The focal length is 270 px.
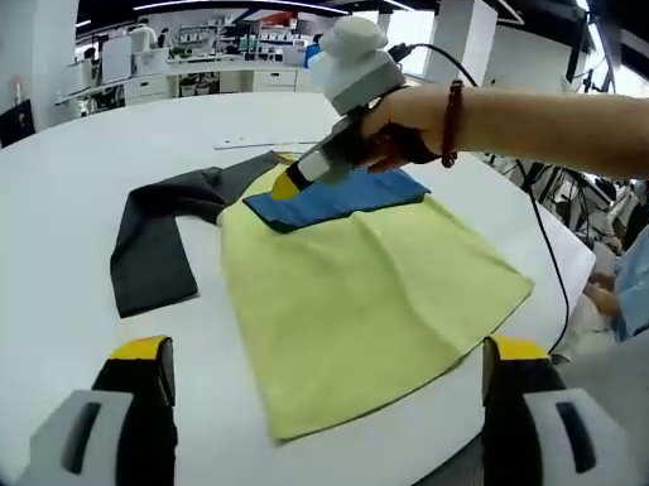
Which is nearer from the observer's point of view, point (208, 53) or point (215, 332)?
point (215, 332)

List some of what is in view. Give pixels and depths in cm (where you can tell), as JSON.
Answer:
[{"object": "garment", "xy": [364, 285], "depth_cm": 26.5}, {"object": "black sleeve", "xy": [155, 248], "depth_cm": 25.7}, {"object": "black cable", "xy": [551, 249]}, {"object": "seated person", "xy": [648, 280]}, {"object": "blue panel", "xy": [345, 200], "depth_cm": 37.5}, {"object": "white round table", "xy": [23, 260]}]

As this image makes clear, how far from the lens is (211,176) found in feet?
1.11

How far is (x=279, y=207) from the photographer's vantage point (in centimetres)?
33.9

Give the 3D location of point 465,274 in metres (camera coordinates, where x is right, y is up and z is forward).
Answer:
(0.174, -0.041, 0.298)

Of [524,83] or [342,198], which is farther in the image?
[524,83]

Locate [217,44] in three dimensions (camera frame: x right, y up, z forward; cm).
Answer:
(-248.3, 451.6, 451.9)

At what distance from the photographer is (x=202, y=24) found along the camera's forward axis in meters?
4.22

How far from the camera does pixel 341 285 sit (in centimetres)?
26.2

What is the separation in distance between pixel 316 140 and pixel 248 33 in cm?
603.4

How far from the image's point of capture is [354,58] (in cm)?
17.5

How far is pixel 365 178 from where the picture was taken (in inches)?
17.23

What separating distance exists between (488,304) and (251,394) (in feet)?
0.86

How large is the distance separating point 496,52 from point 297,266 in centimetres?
583.9

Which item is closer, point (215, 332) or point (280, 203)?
point (215, 332)

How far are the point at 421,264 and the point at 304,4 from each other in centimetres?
743.9

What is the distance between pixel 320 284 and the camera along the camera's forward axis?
259 mm

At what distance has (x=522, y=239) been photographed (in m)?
0.39
